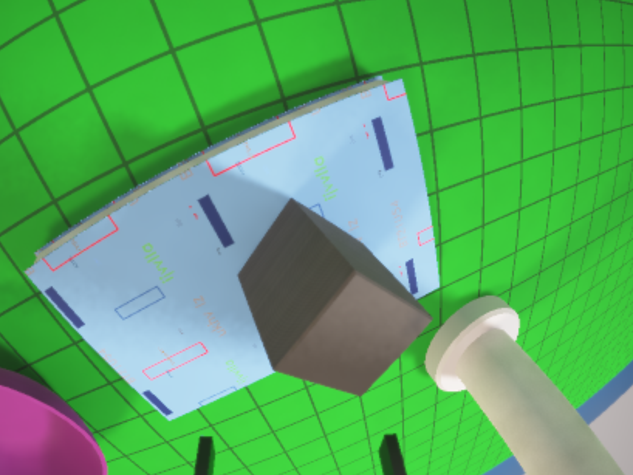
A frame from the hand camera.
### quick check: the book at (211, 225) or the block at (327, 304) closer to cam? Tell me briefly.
The block, it seems.

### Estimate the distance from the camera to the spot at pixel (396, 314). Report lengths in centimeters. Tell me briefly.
Somewhere near 12.8 centimeters.

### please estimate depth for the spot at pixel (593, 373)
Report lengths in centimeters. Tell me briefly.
It's about 52.7 centimeters away.

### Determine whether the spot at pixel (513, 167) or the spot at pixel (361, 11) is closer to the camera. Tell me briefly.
That would be the spot at pixel (361, 11).

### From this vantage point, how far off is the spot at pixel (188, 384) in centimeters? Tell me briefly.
Close to 19.2 centimeters.

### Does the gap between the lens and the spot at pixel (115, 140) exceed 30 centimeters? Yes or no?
no

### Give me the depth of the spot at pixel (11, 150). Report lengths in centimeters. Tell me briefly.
Approximately 12.5 centimeters.

